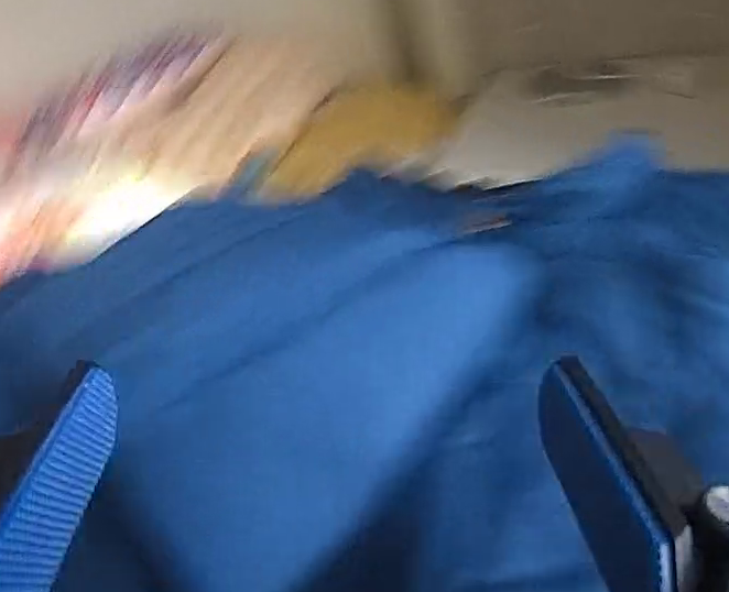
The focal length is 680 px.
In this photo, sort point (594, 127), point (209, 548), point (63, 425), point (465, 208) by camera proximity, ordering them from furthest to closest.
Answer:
point (594, 127) → point (465, 208) → point (209, 548) → point (63, 425)

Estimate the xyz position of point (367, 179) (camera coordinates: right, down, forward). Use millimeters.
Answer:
(2, -67, 392)

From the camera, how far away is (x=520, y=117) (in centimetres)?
84.3

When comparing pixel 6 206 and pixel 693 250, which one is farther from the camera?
pixel 6 206

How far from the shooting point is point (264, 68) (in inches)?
39.37

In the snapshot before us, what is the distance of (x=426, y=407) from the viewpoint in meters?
0.219

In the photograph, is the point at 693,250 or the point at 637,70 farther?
the point at 637,70

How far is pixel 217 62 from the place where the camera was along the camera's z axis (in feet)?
3.353

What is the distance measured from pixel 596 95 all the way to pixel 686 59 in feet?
0.580

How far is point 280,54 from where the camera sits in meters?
1.035

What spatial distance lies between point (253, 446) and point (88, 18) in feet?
4.166

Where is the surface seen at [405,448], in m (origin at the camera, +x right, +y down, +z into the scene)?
(0.013, 0.048, 0.210)

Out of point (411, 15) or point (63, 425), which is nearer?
point (63, 425)

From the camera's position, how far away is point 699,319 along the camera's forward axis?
0.234 meters

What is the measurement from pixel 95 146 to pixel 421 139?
0.452 meters

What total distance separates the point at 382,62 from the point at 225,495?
3.159ft

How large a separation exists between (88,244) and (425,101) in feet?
2.125

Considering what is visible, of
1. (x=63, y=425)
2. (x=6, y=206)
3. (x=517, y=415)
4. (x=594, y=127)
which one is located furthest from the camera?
(x=594, y=127)

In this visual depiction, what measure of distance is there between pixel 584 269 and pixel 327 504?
14.9 cm

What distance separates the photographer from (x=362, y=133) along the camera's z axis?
92.3 cm

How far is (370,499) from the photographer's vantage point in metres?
0.198

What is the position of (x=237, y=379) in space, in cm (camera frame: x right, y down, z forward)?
(-4.1, 2.8, 22.1)

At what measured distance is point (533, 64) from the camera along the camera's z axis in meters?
0.987
